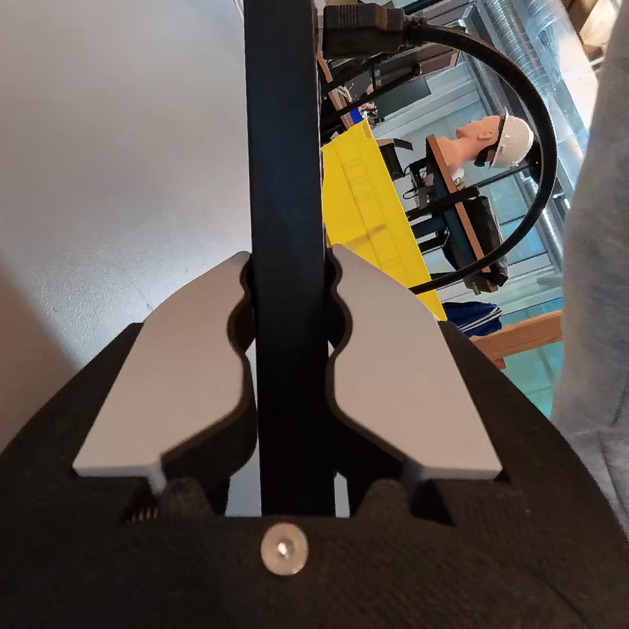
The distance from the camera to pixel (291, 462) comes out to 0.113m.
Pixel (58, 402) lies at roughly 0.073m from the camera.
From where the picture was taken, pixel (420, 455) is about 0.069m away.
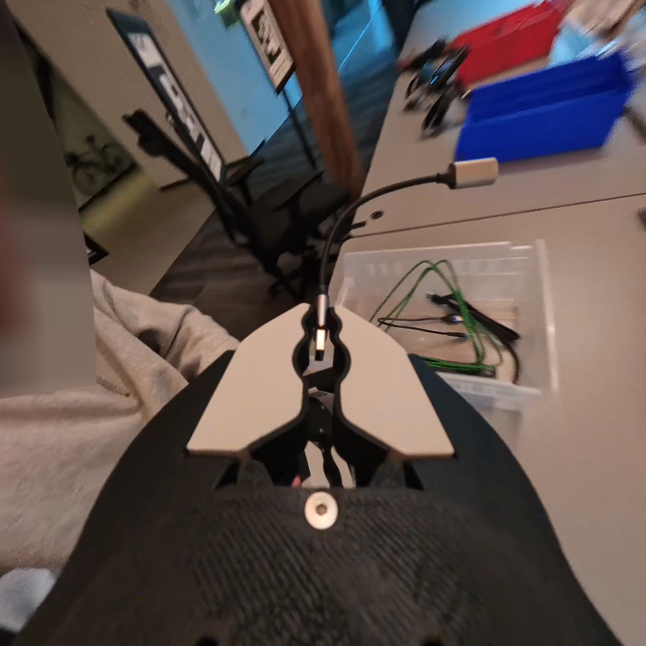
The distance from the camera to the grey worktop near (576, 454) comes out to 0.296m.
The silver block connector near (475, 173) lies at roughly 0.115m from the camera.
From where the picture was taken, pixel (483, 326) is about 0.406m away.
